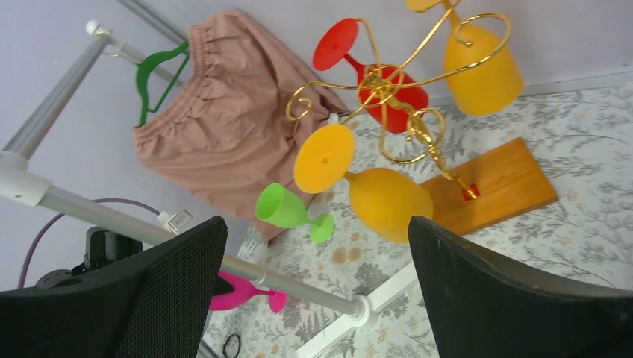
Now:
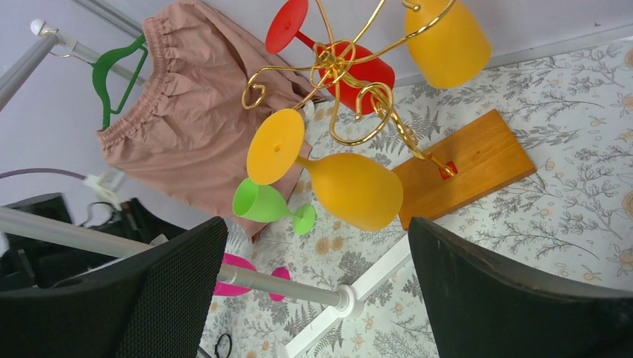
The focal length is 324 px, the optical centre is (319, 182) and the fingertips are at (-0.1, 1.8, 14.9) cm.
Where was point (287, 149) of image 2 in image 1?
[336, 161]
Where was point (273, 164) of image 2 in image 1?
[321, 174]
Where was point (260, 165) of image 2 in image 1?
[307, 175]
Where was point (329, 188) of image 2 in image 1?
[367, 200]
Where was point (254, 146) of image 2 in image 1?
[302, 156]
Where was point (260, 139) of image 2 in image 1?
[308, 149]
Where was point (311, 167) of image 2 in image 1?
[352, 179]
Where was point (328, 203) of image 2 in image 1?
[365, 215]
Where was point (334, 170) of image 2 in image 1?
[373, 184]
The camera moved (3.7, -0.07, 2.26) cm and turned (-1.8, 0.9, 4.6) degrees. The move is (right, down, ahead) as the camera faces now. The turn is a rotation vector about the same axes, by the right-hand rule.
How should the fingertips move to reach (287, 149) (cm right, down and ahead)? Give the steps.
In image 1: (336, 161)
Lens distortion: small
Without the rotation = (336, 161) rotated by (1.8, -0.9, -4.6) degrees = (329, 150)
Disparity in x = 329 − 287 = 42 px
Pixels from centre = 329 − 319 = 10 px
Depth = (focal length × move right − pixels from centre × move ahead) ÷ disparity = (324 × 3.7 − 10 × 2.26) ÷ 42 = (1198.8 − 22.6) ÷ 42 = 1176.2 ÷ 42 = 28.0 cm
Right of the camera = (x − centre x) × depth ÷ focal length = (287 − 319) × 28.0 ÷ 324 = -2.8 cm
Down from the camera = (y − centre y) × depth ÷ focal length = (149 − 182) × 28.0 ÷ 324 = -2.9 cm
Offset = (right, down, depth) − fingertips = (-2.8, -2.9, 28.0) − (-0.1, 1.8, 14.9) = (-2.7, -4.7, 13.1) cm
Between the fingers? no
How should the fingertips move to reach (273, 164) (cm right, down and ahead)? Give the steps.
In image 1: (321, 174)
Lens distortion: small
Without the rotation = (321, 174) rotated by (1.8, -0.9, -4.6) degrees = (315, 164)
Disparity in x = 315 − 273 = 42 px
Pixels from centre = 315 − 319 = -4 px
Depth = (focal length × move right − pixels from centre × move ahead) ÷ disparity = (324 × 3.7 − (-4) × 2.26) ÷ 42 = (1198.8 − (-9.04)) ÷ 42 = 1207.84 ÷ 42 = 28.8 cm
Right of the camera = (x − centre x) × depth ÷ focal length = (273 − 319) × 28.8 ÷ 324 = -4.1 cm
Down from the camera = (y − centre y) × depth ÷ focal length = (164 − 182) × 28.8 ÷ 324 = -1.6 cm
Offset = (right, down, depth) − fingertips = (-4.1, -1.6, 28.8) − (-0.1, 1.8, 14.9) = (-4.0, -3.4, 13.9) cm
Between the fingers? no
